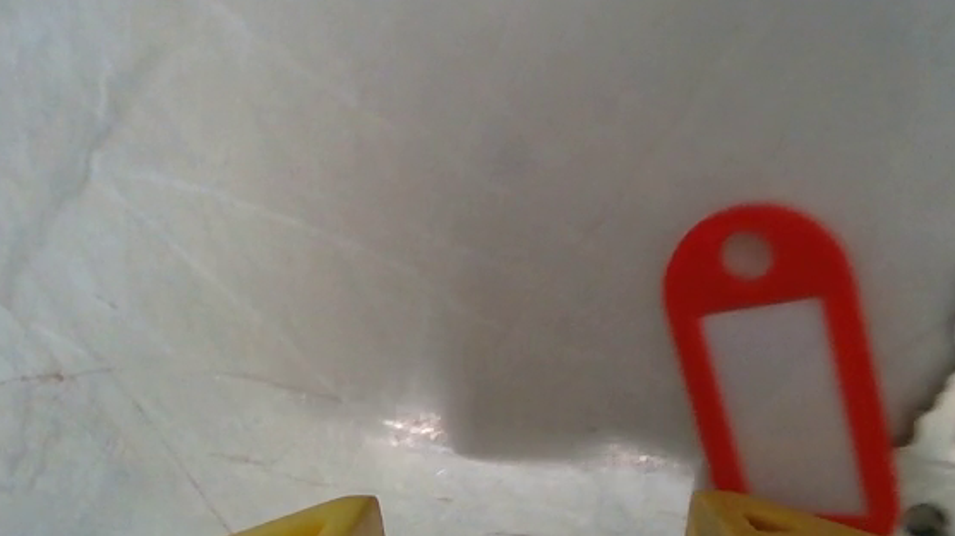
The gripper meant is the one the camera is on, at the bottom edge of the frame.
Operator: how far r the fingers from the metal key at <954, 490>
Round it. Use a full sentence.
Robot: Distance from the claw tips to the metal key at <954, 490> is estimated at 5 centimeters.
